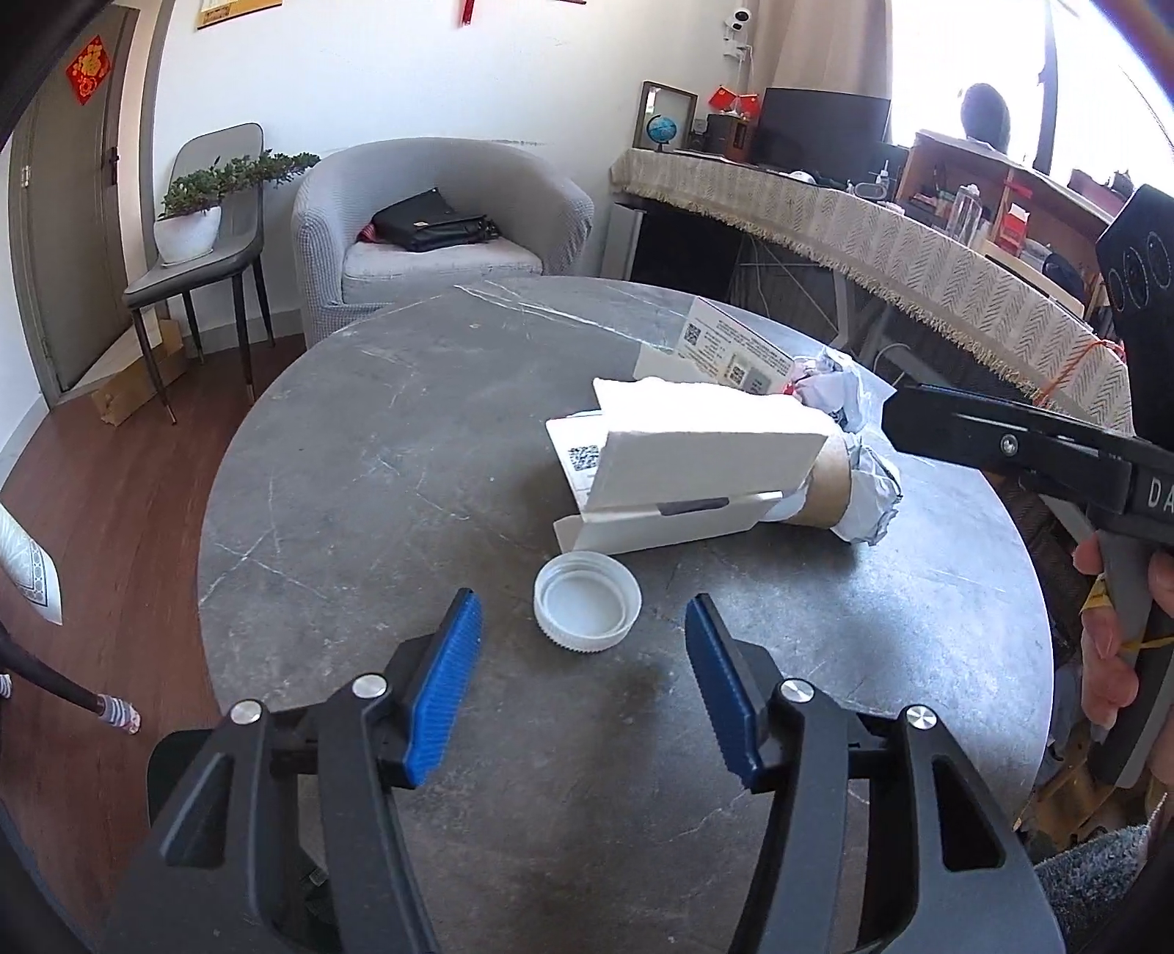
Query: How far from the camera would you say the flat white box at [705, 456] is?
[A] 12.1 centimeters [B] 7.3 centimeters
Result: [A] 12.1 centimeters
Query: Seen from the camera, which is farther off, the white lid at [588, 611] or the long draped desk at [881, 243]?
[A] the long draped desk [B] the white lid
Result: [A] the long draped desk
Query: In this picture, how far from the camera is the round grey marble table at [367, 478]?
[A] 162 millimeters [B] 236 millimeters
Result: [A] 162 millimeters
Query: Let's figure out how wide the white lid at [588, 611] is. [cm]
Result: 3.1 centimeters
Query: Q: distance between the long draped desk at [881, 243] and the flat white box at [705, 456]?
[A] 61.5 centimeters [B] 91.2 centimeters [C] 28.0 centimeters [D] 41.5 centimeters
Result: [B] 91.2 centimeters
